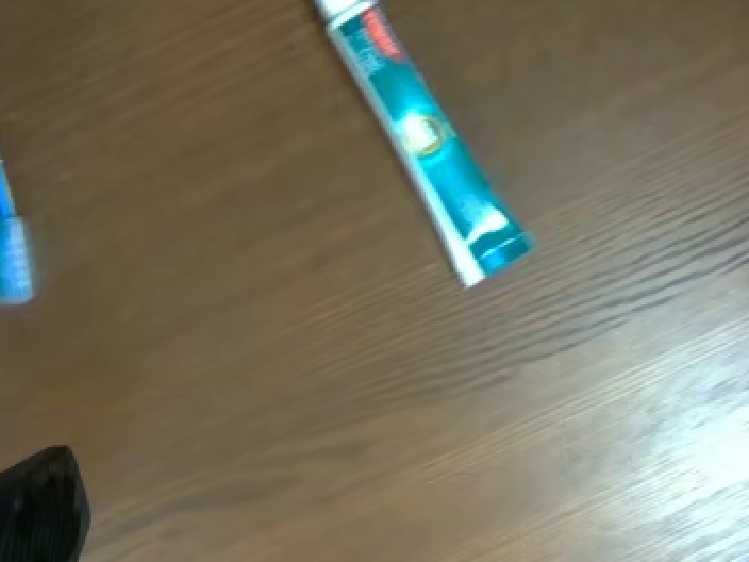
Relative to the gripper, is the toothpaste tube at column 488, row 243 on the left? Answer yes or no. no
